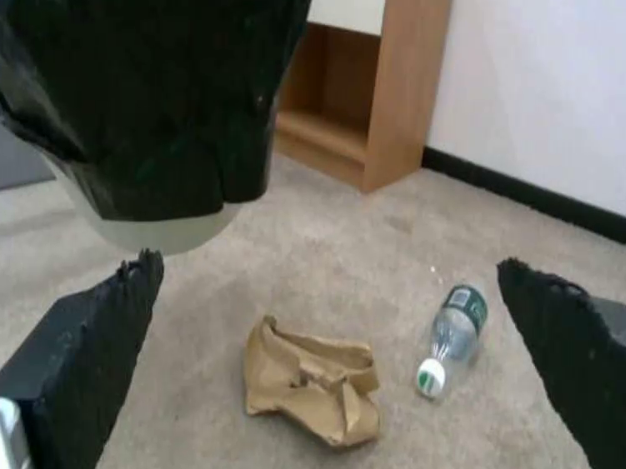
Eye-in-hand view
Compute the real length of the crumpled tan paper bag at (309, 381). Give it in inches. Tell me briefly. Around 6.2 inches, longest side.
